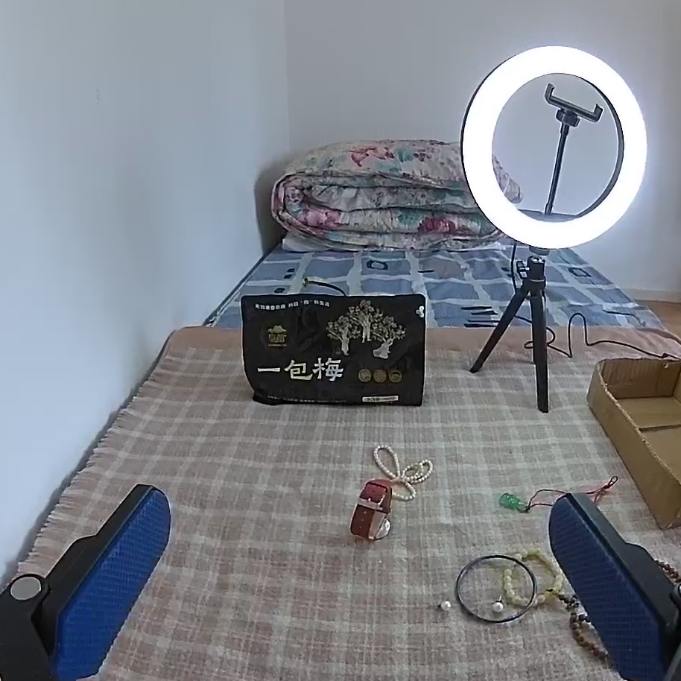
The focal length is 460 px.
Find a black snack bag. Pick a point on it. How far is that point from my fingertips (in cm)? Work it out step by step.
Where the fingertips would meet: pixel (353, 480), depth ≈ 13.1 cm
Black snack bag: pixel (334, 351), depth ≈ 59.0 cm
Forward = object depth - fingertip depth = 59.0 - 13.1 = 45.9 cm
Right of the fingertips ≈ -2.6 cm
Down from the fingertips ≈ -4.7 cm
Straight-line distance = √(forward² + right² + down²) = √(45.9² + (-2.6)² + (-4.7)²) = 46.2 cm
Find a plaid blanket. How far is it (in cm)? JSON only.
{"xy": [278, 636], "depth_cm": 31.7}
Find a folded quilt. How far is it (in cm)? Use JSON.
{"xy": [390, 196], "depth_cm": 129.0}
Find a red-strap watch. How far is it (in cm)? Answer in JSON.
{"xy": [372, 519], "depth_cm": 38.2}
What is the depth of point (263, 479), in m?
0.483
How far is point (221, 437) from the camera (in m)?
0.549
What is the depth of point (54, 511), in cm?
41.1
